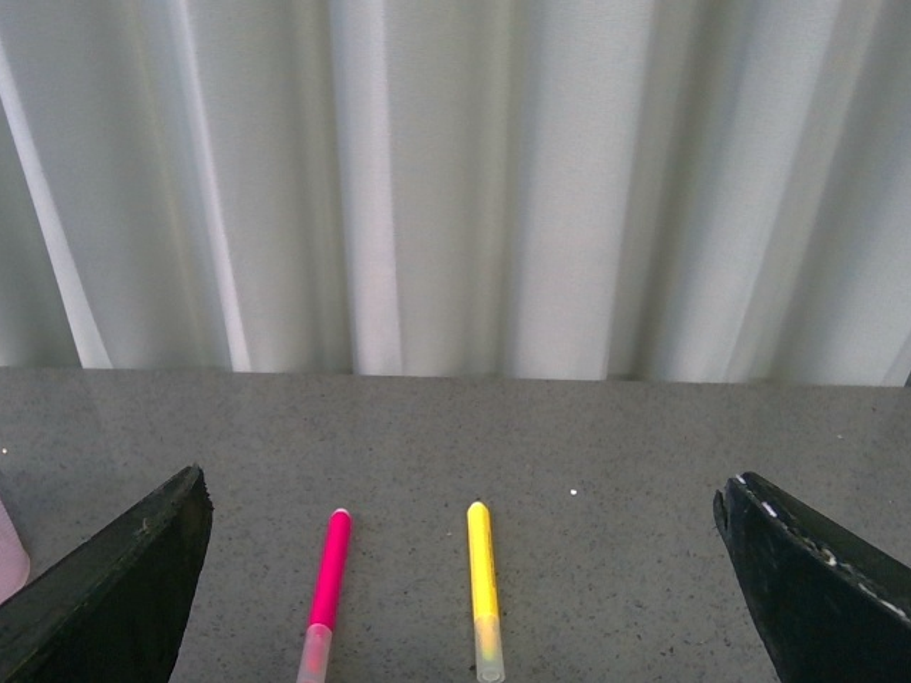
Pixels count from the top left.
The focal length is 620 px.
> Distance of the yellow marker from the lens (millimetres)? Roughly is fine.
~357 mm
> In the direction the gripper is pointing, how far off is the pink pen (millimetres)? Roughly is fine.
~157 mm
> Tell me the sideways offset of the yellow marker relative to the end effector. (Unit: millimetres) Roughly is fine.
right: 40 mm
> Please report the left/right offset of the pink pen from the gripper. (Unit: millimetres) Roughly is fine.
left: 61 mm
> Report the pink pen's offset above or below the gripper's aim line in the gripper's frame. (Unit: millimetres) Roughly is fine.
down: 260 mm
> Where is the yellow marker vertically relative to where my hand is pointing, in the wrist camera image (millimetres)? Roughly is fine.
down: 260 mm
